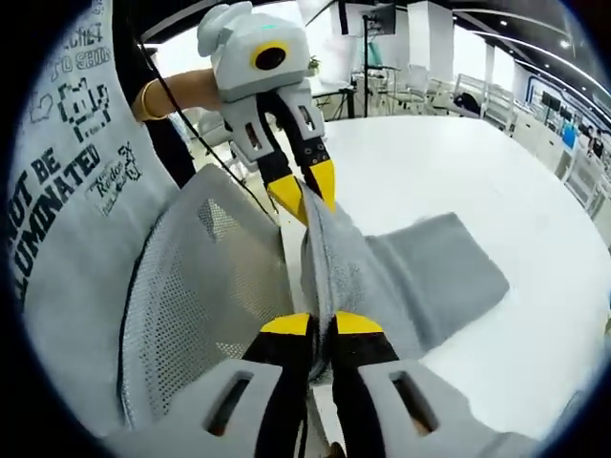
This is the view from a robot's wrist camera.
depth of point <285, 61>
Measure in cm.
The camera is 11.6 cm from point <285, 61>.
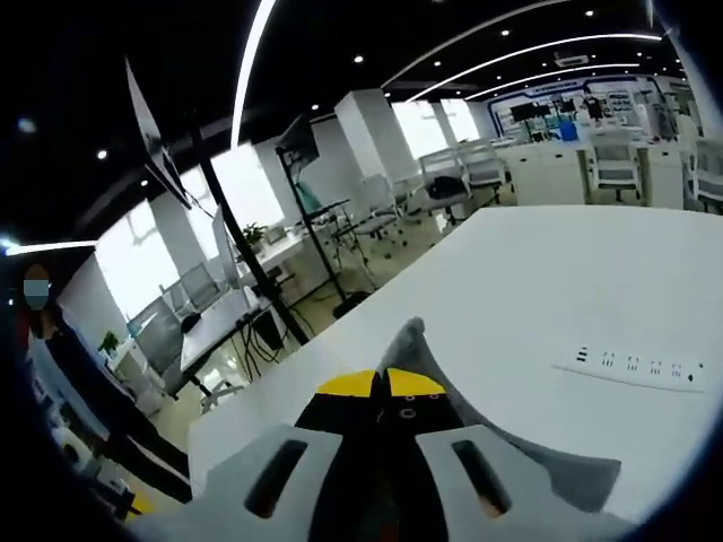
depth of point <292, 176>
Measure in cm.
The camera is 158.2 cm from point <292, 176>.
